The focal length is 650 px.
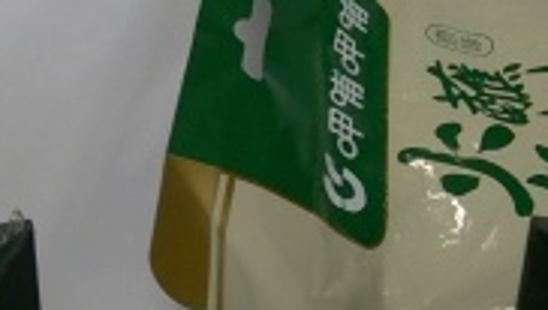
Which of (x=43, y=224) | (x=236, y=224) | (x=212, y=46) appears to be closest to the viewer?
(x=236, y=224)

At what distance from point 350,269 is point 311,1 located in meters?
0.065

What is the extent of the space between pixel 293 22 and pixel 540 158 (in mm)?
61

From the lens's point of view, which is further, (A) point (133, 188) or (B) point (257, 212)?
(A) point (133, 188)

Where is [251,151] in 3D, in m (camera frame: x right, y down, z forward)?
(-0.004, 0.000, 0.119)

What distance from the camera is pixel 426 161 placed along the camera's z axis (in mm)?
146

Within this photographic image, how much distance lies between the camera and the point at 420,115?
0.503 feet

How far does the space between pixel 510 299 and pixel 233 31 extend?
75mm

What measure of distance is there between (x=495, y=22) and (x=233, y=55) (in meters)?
0.081

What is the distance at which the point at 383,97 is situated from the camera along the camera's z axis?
0.509 feet

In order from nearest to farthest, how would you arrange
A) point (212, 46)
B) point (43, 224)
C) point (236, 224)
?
1. point (236, 224)
2. point (212, 46)
3. point (43, 224)

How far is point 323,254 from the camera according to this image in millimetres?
119

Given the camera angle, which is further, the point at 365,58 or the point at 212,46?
the point at 365,58

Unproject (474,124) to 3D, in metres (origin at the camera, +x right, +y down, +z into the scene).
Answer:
(0.044, -0.006, 0.153)

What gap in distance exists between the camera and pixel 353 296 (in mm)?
119

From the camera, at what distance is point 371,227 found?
0.133 m

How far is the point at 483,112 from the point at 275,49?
0.168 ft

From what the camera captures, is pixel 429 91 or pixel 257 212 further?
pixel 429 91

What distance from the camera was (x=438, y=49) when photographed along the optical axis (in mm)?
169

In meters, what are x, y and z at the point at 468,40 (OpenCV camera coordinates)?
(0.048, -0.028, 0.173)

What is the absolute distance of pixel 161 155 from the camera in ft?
0.534

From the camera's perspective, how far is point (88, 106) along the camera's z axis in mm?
170
